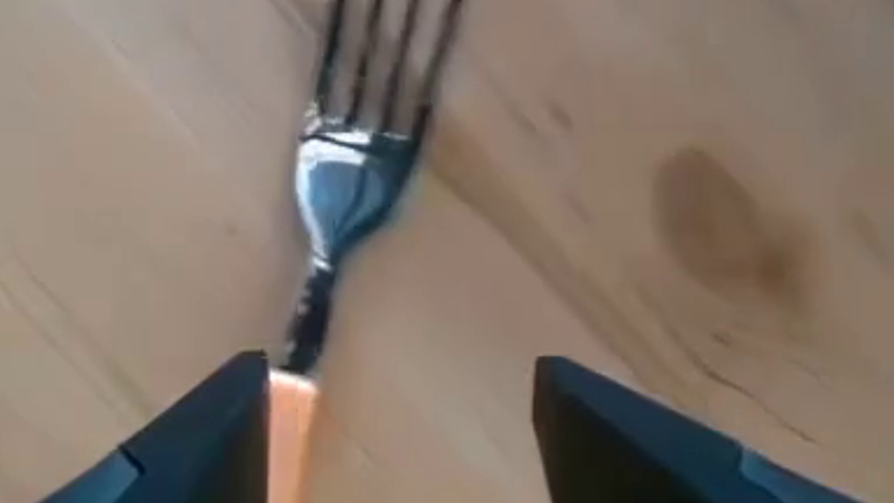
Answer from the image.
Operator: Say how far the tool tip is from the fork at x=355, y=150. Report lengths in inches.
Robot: 2.1 inches
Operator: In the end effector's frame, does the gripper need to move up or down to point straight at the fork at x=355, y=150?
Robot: up
